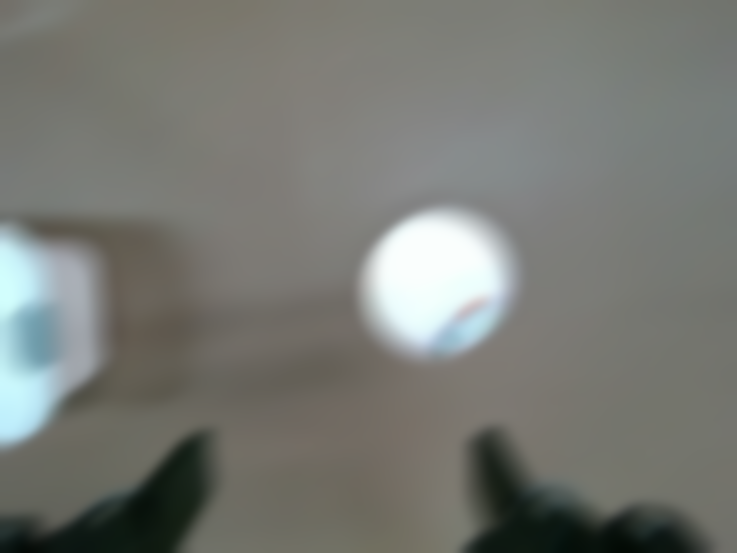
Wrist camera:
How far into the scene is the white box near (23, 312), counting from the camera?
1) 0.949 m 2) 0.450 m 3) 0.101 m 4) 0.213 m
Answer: 2) 0.450 m
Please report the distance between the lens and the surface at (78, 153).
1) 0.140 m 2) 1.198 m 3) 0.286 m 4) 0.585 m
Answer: 4) 0.585 m
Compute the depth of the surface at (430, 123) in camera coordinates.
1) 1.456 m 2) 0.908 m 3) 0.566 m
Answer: 3) 0.566 m
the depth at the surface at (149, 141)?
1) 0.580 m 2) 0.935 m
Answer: 1) 0.580 m
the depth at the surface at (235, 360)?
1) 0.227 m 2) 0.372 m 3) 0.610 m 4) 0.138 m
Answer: 3) 0.610 m
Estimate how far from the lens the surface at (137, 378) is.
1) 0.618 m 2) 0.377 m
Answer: 1) 0.618 m
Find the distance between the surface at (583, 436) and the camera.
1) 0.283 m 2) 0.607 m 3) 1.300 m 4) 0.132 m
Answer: 2) 0.607 m
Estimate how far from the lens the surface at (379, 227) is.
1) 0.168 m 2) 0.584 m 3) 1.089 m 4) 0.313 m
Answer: 2) 0.584 m
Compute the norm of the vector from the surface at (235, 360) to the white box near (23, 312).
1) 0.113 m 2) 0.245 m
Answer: 2) 0.245 m
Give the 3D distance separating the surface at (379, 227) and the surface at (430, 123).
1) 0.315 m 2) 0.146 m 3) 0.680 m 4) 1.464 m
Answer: 2) 0.146 m
